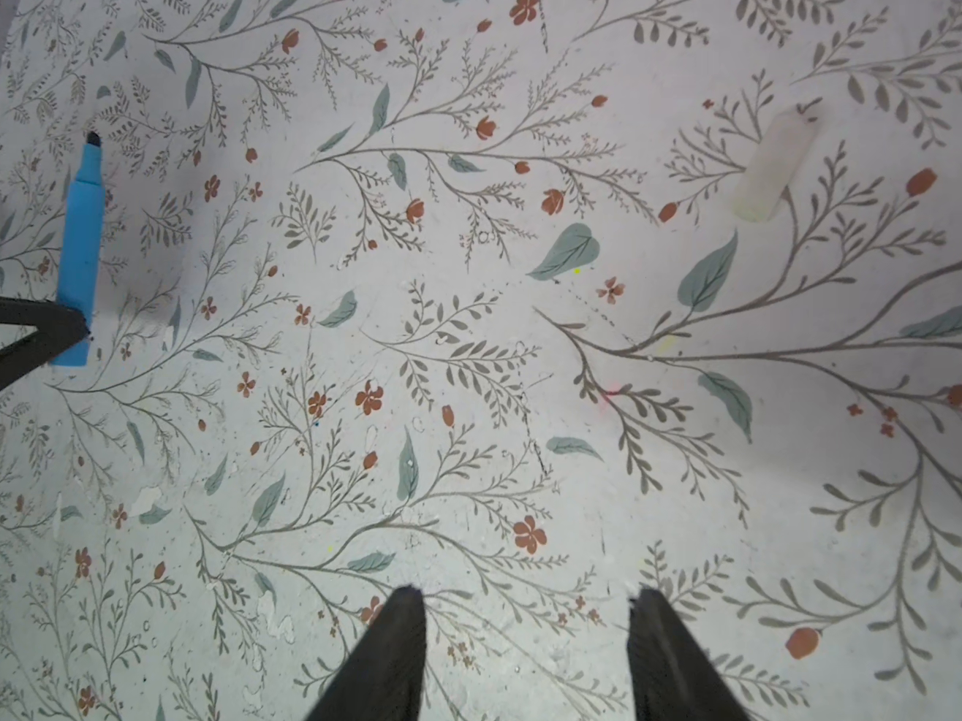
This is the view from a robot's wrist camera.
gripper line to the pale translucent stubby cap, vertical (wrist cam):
6 centimeters up
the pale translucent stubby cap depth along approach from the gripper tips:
13 centimeters
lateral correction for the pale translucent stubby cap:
Right
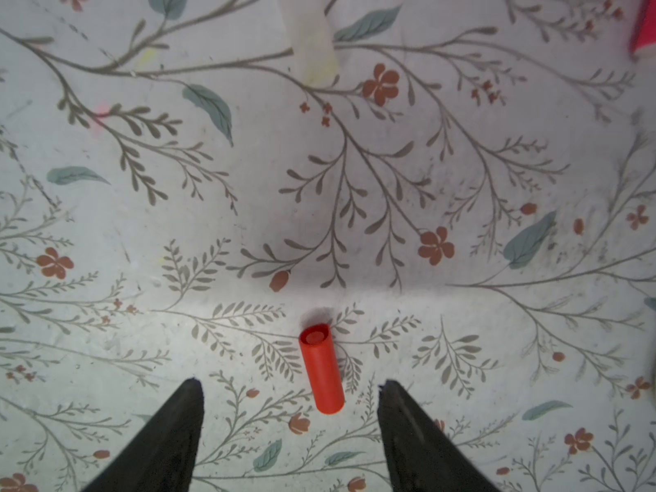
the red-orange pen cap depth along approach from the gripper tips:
3 centimeters
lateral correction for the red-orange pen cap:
Right
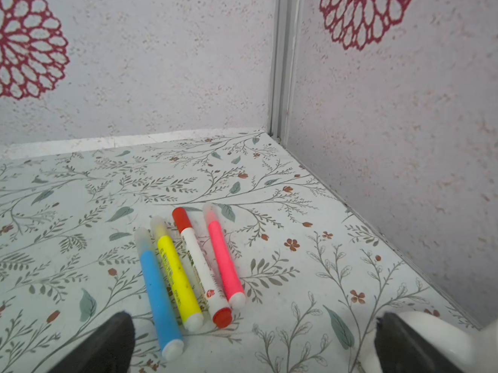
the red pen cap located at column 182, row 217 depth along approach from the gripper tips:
18 centimeters
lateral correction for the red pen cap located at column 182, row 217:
Left
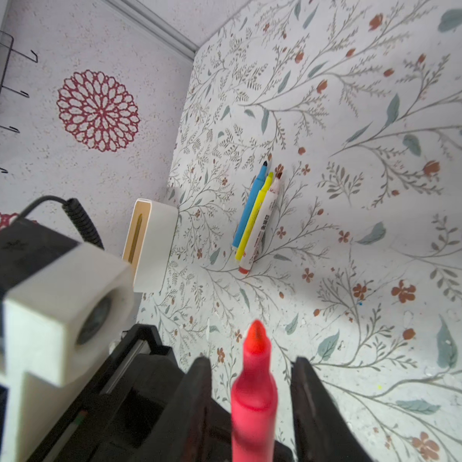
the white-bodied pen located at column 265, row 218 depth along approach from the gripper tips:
24 centimeters
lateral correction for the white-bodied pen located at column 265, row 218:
Right
